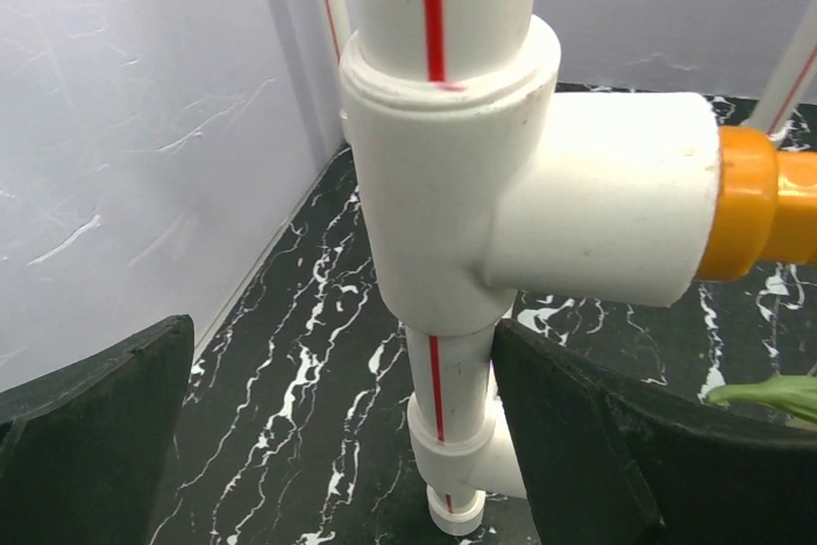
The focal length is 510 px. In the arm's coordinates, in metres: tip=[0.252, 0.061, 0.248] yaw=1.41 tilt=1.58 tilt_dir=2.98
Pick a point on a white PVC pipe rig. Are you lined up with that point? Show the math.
White PVC pipe rig: at (537, 190)
Going straight down, the gripper lands at: (404, 528)
Gap right in the picture ≈ 0.052 m
Gap up in the picture ≈ 0.000 m
Picture right, in the arm's axes = (cos(yaw), sin(yaw)) = (cos(1.41), sin(1.41)) = (0.160, 0.987)
Picture up, in the arm's axes = (-sin(yaw), cos(yaw)) = (-0.987, 0.160)
Move = gap right × picture right + gap up × picture up = 0.052 × (0.160, 0.987) + 0.000 × (-0.987, 0.160) = (0.008, 0.051) m
Target = tip + move = (0.252, 0.061) + (0.008, 0.051) = (0.260, 0.112) m
Length of the move = √(0.008² + 0.051²) = 0.052 m
Lined up (within 0.02 m)? 0.052 ≥ 0.02, so no
